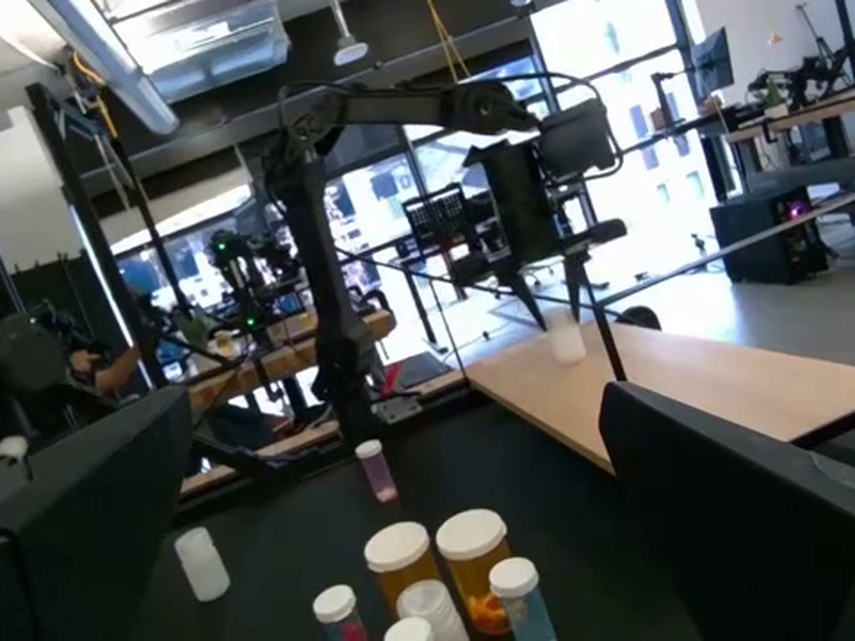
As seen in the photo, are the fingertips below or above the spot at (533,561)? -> above
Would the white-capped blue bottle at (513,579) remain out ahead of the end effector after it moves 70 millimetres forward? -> yes
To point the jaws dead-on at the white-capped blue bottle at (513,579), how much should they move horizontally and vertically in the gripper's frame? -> right: 75 millimetres, down: 189 millimetres
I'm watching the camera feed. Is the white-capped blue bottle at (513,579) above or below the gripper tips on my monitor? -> below
